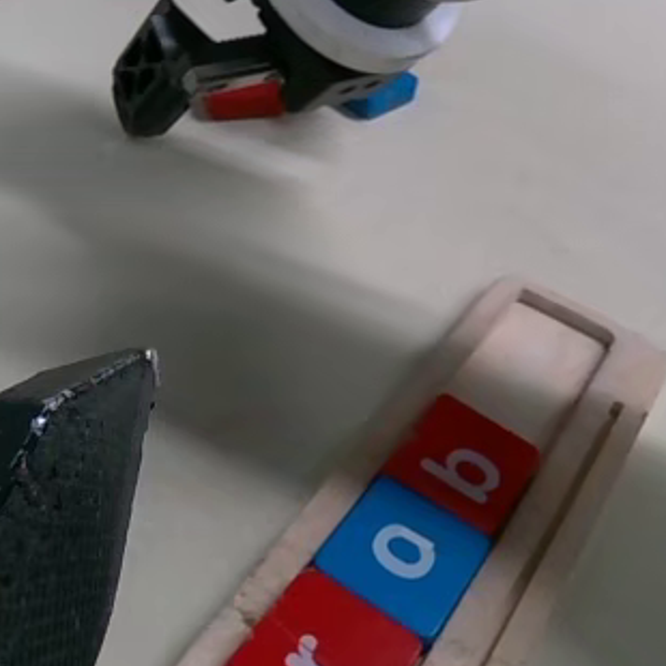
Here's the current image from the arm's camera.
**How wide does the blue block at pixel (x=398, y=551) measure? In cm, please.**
3.4

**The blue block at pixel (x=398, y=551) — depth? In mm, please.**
208

